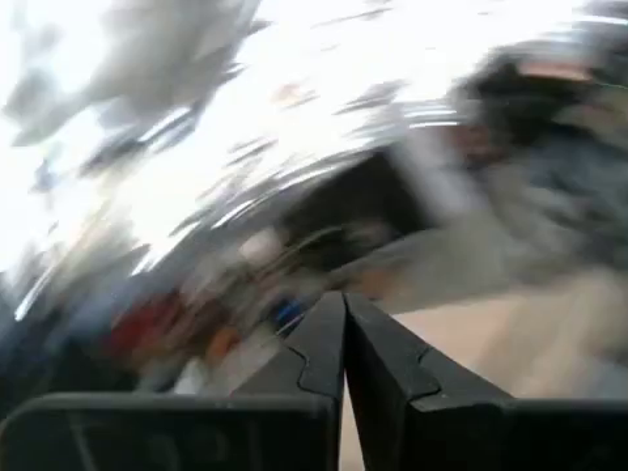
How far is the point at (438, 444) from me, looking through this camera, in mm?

49

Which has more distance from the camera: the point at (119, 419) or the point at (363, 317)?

point at (363, 317)

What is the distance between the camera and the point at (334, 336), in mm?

78

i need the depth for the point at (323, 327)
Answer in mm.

82

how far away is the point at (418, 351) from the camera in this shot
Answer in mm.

72

